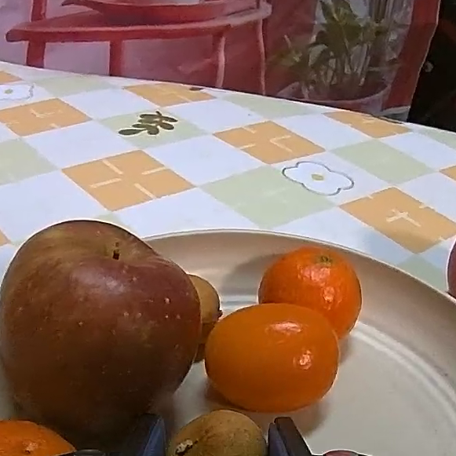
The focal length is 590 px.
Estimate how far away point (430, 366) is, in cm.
21.8
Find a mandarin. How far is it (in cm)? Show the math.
Pixel: (311, 291)
Edges: (270, 264), (362, 304)
Span in pixels = sqrt((362 - 270)^2 + (304 - 264)^2) = 100 px
Real span ≈ 3.7 cm
Distance = focal length * real span / span in pixels = 590 * 3.7 / 100 = 21.8 cm
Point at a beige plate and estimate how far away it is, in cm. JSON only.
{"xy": [453, 389], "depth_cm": 20.9}
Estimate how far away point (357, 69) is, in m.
1.14
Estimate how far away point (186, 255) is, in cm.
23.6
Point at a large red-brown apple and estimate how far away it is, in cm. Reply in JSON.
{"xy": [96, 330], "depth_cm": 15.1}
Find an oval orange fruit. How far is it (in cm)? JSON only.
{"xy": [272, 358], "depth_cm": 18.2}
